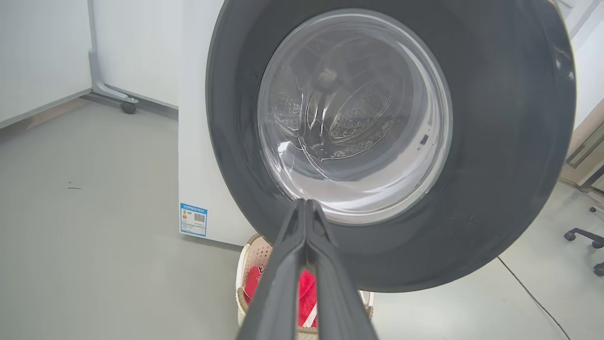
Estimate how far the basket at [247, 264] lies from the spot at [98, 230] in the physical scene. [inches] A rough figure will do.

14

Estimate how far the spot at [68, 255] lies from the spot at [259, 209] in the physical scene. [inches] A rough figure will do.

16

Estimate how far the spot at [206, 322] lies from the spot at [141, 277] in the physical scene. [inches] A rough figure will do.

7

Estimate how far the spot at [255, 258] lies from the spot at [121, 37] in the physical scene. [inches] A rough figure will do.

38

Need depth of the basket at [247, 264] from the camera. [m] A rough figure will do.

0.48

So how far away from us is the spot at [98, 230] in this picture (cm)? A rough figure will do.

49

